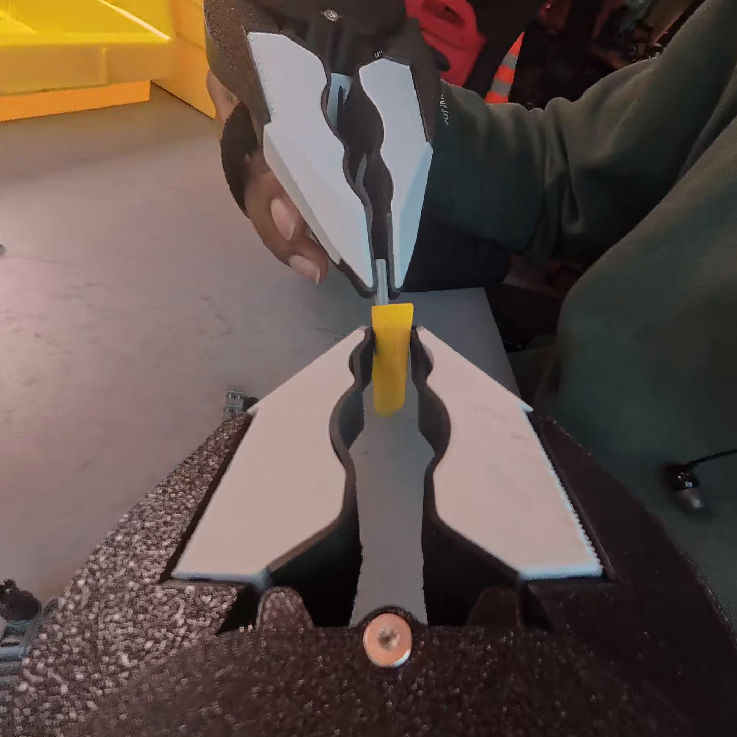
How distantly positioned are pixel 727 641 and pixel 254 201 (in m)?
0.19

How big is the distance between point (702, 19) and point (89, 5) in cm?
42.8

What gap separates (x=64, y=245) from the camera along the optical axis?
0.778 feet

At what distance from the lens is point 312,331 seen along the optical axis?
0.838ft

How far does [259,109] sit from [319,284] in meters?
0.15

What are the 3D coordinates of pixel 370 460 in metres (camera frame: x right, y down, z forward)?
(0.002, 0.046, 0.209)

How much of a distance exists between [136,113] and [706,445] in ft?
1.45

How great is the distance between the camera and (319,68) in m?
0.16

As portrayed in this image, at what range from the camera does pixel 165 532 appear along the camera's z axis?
71 mm

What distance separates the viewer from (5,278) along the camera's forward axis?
0.697ft

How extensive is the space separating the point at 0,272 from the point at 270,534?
0.739ft

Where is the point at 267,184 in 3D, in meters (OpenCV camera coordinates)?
(-0.038, -0.070, 0.166)

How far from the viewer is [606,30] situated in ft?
11.01

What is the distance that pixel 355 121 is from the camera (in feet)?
0.56

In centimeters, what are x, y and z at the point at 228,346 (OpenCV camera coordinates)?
(-7.3, -1.1, 22.7)

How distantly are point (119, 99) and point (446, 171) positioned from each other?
0.26 m

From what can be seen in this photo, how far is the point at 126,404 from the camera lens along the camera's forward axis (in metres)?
0.19

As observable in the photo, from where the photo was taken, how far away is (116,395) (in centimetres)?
19.1
